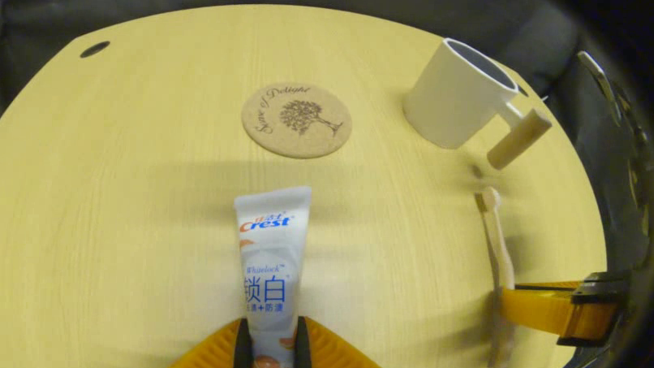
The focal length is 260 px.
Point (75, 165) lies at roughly 15.1 centimetres from the camera.
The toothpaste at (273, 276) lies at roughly 10.5 centimetres from the camera.
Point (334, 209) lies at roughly 18.8 centimetres from the camera.
